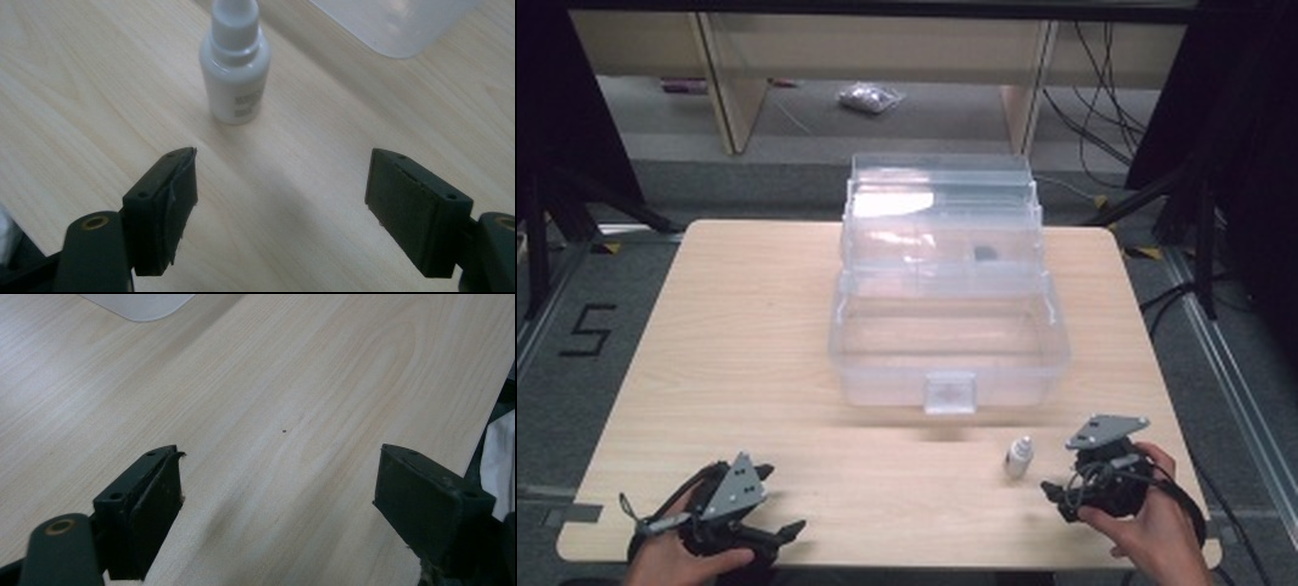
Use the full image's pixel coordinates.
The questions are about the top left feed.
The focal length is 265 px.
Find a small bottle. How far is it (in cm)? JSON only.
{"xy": [234, 62], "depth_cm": 10.2}
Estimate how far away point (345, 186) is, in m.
0.152
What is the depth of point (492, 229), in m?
0.060
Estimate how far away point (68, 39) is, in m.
0.162
